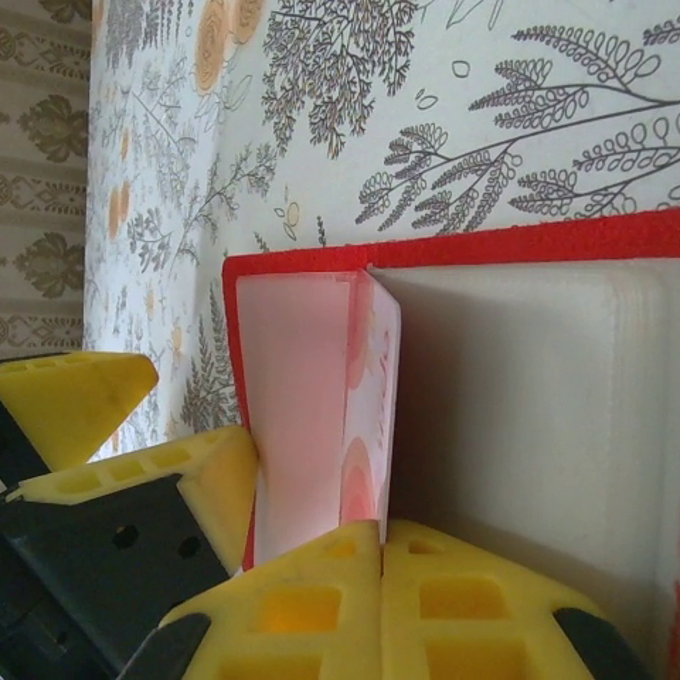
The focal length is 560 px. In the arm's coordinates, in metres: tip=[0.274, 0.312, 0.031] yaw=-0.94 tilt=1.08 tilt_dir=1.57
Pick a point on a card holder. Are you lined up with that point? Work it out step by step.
Card holder: pixel (540, 425)
Where the gripper would land if lowered straight down: (463, 533)
Offset right in the picture: about 0.028 m
Offset up in the picture: about 0.021 m
Picture right, in the arm's axes = (cos(yaw), sin(yaw)) = (cos(-0.94), sin(-0.94)) = (0.590, -0.808)
Picture up, in the arm's axes = (-sin(yaw), cos(yaw)) = (0.808, 0.590)
Move = offset right * picture right + offset up * picture up = 0.028 * (0.590, -0.808) + 0.021 * (0.808, 0.590) = (0.033, -0.010) m
Goal = tip + move = (0.274, 0.312) + (0.033, -0.010) = (0.307, 0.302) m
Distance to move = sqrt(0.033^2 + (-0.010)^2) = 0.034 m
Lined up (within 0.02 m)? 0.034 >= 0.02, so no
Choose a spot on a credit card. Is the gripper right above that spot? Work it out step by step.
Credit card: pixel (370, 384)
Where the gripper would land if lowered straight down: (463, 533)
Offset right in the picture: about -0.009 m
Offset up in the picture: about 0.028 m
Picture right, in the arm's axes = (cos(yaw), sin(yaw)) = (cos(-0.94), sin(-0.94)) = (0.590, -0.808)
Picture up, in the arm's axes = (-sin(yaw), cos(yaw)) = (0.808, 0.590)
Move = offset right * picture right + offset up * picture up = -0.009 * (0.590, -0.808) + 0.028 * (0.808, 0.590) = (0.017, 0.024) m
Goal = tip + move = (0.274, 0.312) + (0.017, 0.024) = (0.291, 0.336) m
Distance to move = sqrt(0.017^2 + 0.024^2) = 0.029 m
Lined up (within 0.02 m)? 0.029 >= 0.02, so no
